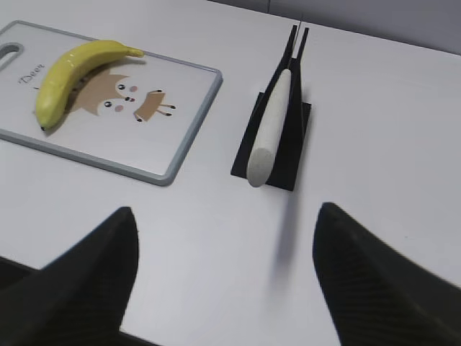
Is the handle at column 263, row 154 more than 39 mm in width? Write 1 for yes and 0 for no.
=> 0
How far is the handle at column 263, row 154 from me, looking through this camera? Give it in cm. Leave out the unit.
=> 27
